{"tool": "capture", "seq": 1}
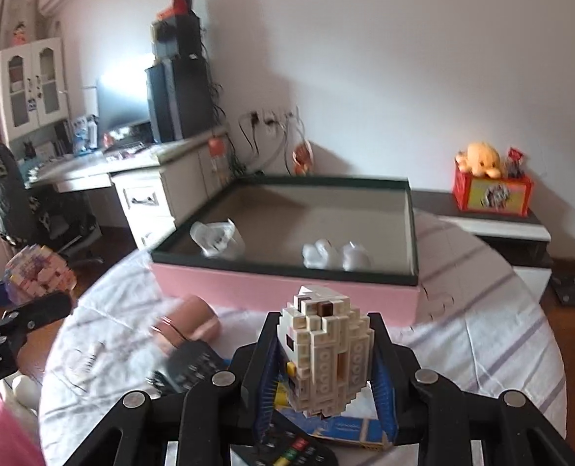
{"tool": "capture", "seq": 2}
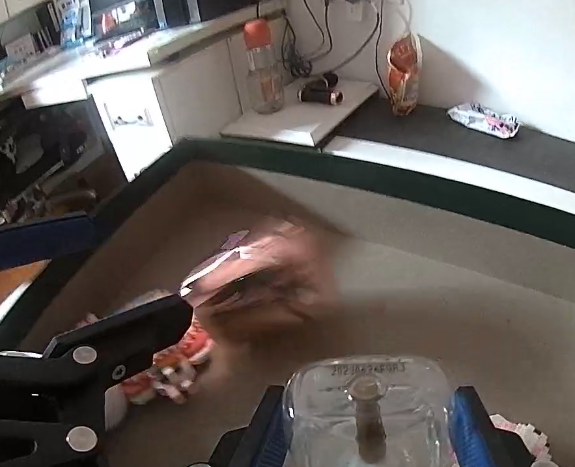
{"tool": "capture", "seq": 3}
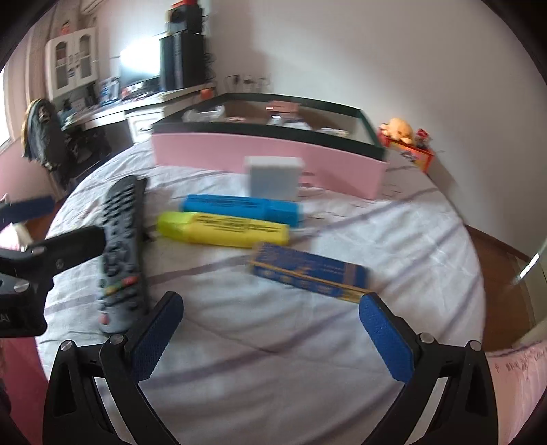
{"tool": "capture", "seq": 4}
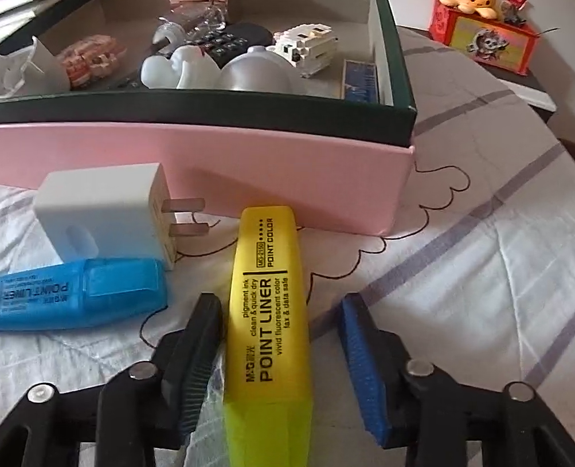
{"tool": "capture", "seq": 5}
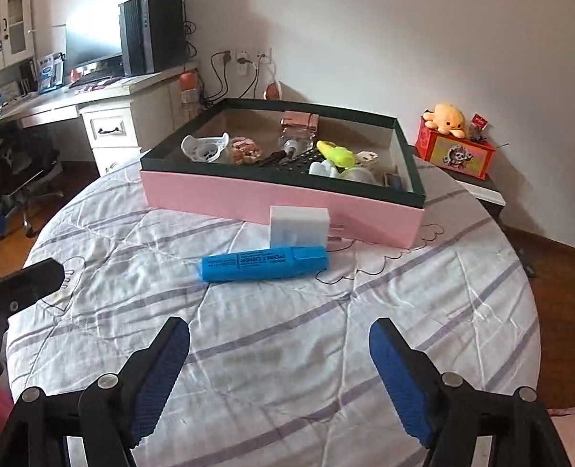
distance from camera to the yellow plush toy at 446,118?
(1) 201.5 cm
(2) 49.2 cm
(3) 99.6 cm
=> (3) 99.6 cm
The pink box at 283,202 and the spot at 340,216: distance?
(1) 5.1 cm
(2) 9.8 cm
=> (1) 5.1 cm
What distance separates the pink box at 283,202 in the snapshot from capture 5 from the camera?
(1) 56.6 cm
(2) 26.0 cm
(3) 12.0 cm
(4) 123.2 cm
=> (2) 26.0 cm
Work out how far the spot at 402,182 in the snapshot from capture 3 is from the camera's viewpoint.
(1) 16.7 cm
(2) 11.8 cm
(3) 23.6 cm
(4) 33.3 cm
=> (3) 23.6 cm
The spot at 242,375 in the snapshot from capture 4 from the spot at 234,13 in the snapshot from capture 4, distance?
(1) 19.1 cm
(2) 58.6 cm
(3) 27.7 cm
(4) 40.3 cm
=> (3) 27.7 cm
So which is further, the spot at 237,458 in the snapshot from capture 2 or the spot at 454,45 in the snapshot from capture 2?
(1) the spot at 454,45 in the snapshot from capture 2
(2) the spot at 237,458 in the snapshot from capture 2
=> (1) the spot at 454,45 in the snapshot from capture 2
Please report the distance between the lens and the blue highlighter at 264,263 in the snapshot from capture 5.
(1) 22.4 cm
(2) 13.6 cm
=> (1) 22.4 cm
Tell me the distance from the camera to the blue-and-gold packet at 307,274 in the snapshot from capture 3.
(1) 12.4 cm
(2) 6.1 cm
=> (1) 12.4 cm
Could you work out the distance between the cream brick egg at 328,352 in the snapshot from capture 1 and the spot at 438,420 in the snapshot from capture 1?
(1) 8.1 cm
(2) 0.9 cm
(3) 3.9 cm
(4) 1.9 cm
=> (3) 3.9 cm
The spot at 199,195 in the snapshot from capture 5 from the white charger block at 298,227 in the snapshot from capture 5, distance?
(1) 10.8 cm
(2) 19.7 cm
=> (1) 10.8 cm
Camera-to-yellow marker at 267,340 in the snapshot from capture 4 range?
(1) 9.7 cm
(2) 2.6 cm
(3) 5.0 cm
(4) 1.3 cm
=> (1) 9.7 cm
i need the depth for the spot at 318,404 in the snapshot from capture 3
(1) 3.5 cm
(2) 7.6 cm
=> (2) 7.6 cm
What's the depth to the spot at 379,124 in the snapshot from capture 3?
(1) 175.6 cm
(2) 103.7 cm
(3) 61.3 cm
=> (2) 103.7 cm
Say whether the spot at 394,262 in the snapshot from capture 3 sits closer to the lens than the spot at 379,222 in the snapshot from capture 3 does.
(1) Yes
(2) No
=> (1) Yes
